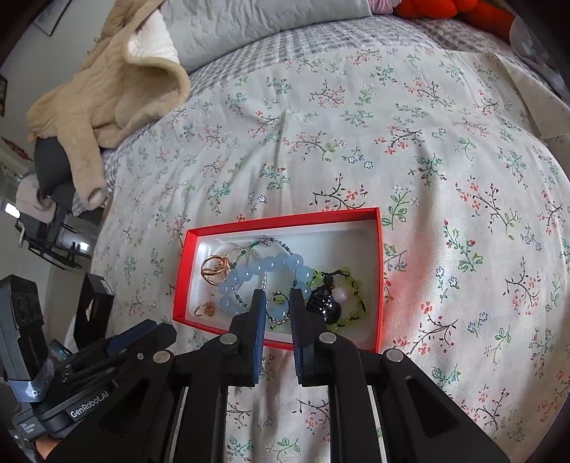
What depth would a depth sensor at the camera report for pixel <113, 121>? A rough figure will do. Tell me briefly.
From the lens, pixel <113, 121> is about 0.63m away.

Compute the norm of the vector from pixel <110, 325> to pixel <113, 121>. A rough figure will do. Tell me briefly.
A string stretched from pixel <110, 325> to pixel <113, 121> would measure 0.84m.

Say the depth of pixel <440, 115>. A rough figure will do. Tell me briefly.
In this image, the depth of pixel <440, 115> is roughly 0.19m.

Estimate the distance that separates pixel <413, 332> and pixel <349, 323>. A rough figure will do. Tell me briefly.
Measured point to point, pixel <413, 332> and pixel <349, 323> are 0.06m apart.

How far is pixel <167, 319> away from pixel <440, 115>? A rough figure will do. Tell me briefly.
The distance of pixel <167, 319> from pixel <440, 115> is about 0.46m.

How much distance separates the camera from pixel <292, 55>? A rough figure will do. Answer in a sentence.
The distance between the camera and pixel <292, 55> comes out to 0.30m.

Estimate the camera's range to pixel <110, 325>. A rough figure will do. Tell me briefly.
Pixel <110, 325> is at a depth of 0.32m.

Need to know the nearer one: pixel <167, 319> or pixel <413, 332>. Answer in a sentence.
When pixel <167, 319> and pixel <413, 332> are compared by distance to the camera, the closer is pixel <413, 332>.

